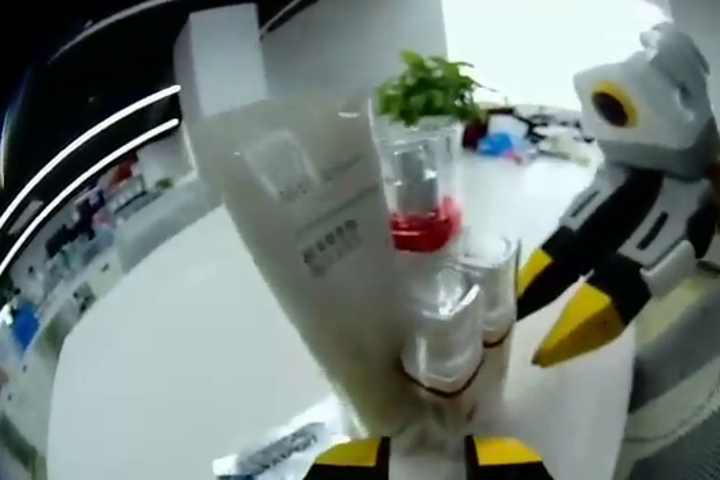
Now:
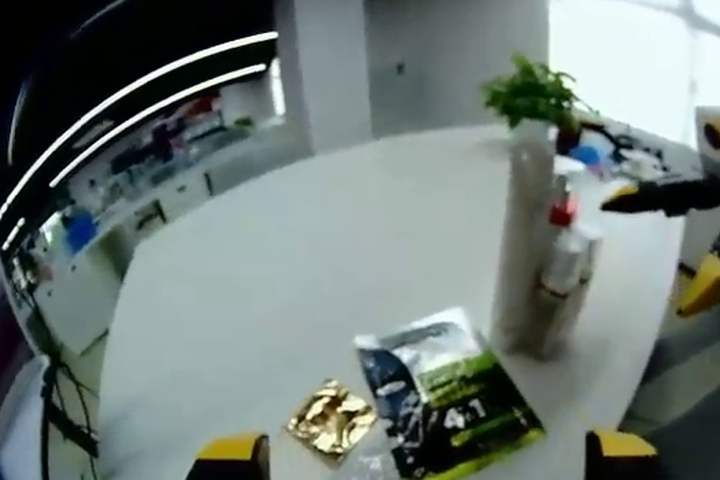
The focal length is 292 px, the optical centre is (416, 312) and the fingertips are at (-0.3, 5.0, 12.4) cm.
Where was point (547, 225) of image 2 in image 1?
[394, 260]
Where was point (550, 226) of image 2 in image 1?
[399, 260]
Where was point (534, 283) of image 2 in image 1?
[393, 371]
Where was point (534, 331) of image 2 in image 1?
[428, 431]
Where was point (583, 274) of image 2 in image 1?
[488, 335]
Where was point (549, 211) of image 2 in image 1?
[391, 233]
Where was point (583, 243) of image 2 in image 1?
[470, 288]
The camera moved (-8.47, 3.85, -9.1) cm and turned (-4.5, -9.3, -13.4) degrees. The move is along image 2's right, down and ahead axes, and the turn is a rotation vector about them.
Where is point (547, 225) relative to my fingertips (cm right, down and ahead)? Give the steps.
Same point in image 1: (394, 260)
Lens distortion: too large to triangulate
Depth by eye ≈ 19.2 cm
Right of the camera ≈ 9.6 cm
Down from the camera ≈ -6.4 cm
Offset = (right, down, depth) − fingertips = (9.6, -6.4, 19.2) − (-0.3, 5.0, 12.4) = (9.9, -11.4, 6.8) cm
Between the fingers? no
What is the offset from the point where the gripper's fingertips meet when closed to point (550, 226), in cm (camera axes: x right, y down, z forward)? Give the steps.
Same point in image 1: (399, 260)
Lens distortion: too large to triangulate
Depth by eye ≈ 19.8 cm
Right of the camera ≈ 10.1 cm
Down from the camera ≈ -6.5 cm
Offset = (right, down, depth) − fingertips = (10.1, -6.5, 19.8) − (-0.3, 5.0, 12.4) = (10.4, -11.5, 7.4) cm
Between the fingers? no
